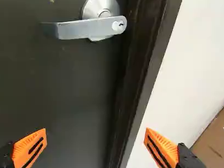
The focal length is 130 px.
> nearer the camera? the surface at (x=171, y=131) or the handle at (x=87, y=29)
Weighing the surface at (x=171, y=131) against the handle at (x=87, y=29) for camera distance, the nearer is the handle at (x=87, y=29).
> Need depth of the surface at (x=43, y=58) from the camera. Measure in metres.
The surface at (x=43, y=58) appears at a camera distance of 0.249m.
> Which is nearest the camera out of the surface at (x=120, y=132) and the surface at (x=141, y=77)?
The nearer to the camera, of the surface at (x=120, y=132) and the surface at (x=141, y=77), is the surface at (x=141, y=77).
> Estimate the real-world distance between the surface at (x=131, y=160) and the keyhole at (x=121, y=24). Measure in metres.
The direct distance between the surface at (x=131, y=160) and the keyhole at (x=121, y=24) works out to 0.516m.
